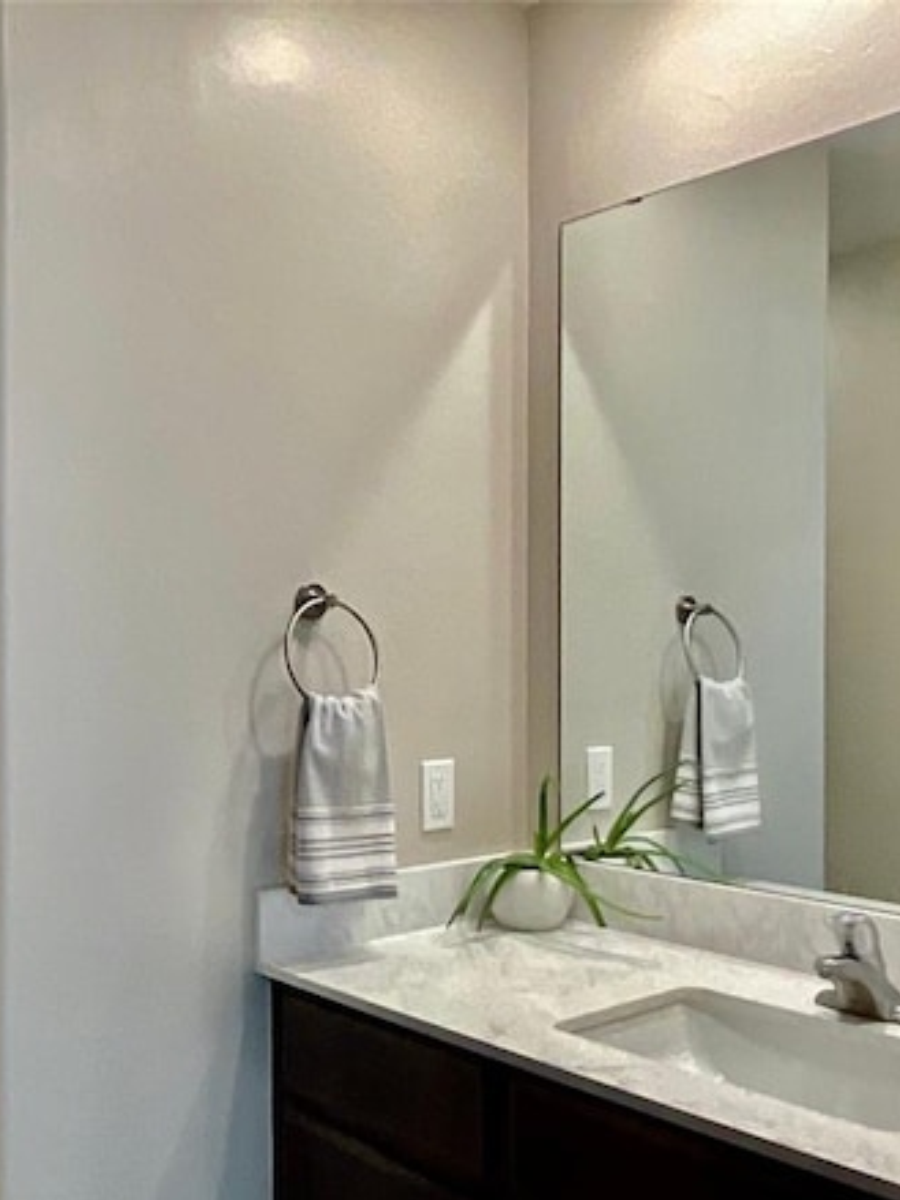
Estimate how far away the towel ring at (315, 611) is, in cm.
194.1
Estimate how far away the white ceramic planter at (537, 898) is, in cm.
208.2
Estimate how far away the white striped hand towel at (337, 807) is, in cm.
185.5
